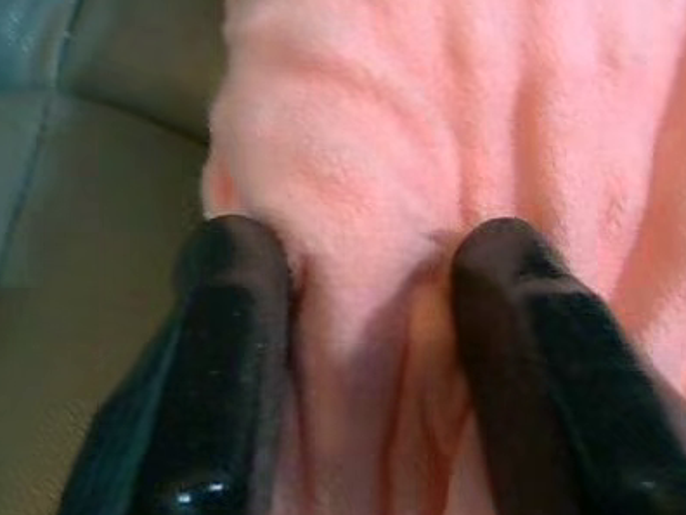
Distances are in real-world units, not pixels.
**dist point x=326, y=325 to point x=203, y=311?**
Approx. 2.4 cm.

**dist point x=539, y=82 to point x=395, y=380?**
Approx. 5.2 cm.

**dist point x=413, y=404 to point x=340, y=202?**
Approx. 2.9 cm.

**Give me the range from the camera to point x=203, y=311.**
Approx. 7.3 cm.

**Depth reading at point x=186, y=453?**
Approx. 5.9 cm.

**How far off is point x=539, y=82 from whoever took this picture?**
Approx. 11.0 cm.

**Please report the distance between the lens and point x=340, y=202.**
Approx. 9.7 cm.

